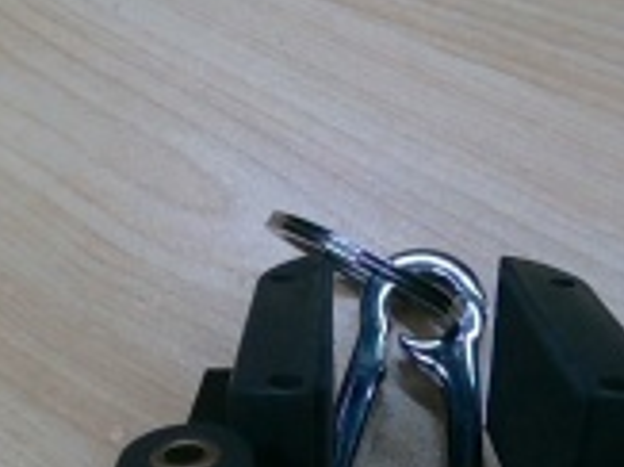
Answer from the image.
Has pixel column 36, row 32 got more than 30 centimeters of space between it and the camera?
nope

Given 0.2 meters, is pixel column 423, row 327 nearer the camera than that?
yep

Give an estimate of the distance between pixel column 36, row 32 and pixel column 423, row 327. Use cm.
10 centimeters

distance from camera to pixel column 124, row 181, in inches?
6 inches

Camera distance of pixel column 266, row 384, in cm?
7 centimeters

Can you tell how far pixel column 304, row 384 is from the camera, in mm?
74 millimeters

